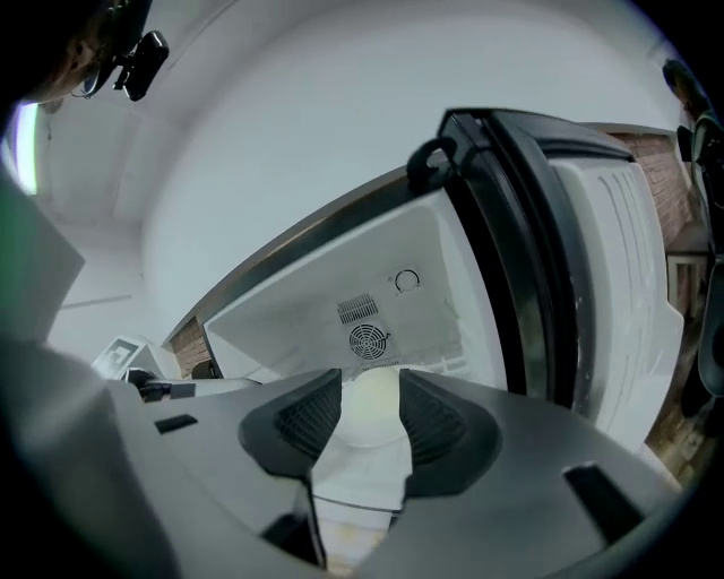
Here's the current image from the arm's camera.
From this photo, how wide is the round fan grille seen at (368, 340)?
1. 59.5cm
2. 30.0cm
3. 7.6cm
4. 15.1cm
3
